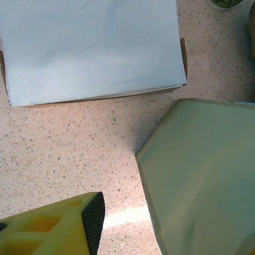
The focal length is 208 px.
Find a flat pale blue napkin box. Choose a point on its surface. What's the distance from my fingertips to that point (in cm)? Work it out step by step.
Where the fingertips would meet: pixel (156, 203), depth: about 9.3 cm
Flat pale blue napkin box: pixel (90, 48), depth: about 23.5 cm
Forward = object depth - fingertip depth = 23.5 - 9.3 = 14.2 cm
Right of the fingertips: about -7.4 cm
Down from the fingertips: about -12.5 cm
Straight-line distance = sqrt(forward^2 + right^2 + down^2) = sqrt(14.2^2 + (-7.4)^2 + (-12.5)^2) = 20.3 cm
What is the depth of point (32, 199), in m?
0.28
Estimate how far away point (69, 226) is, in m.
0.06
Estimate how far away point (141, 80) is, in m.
0.25
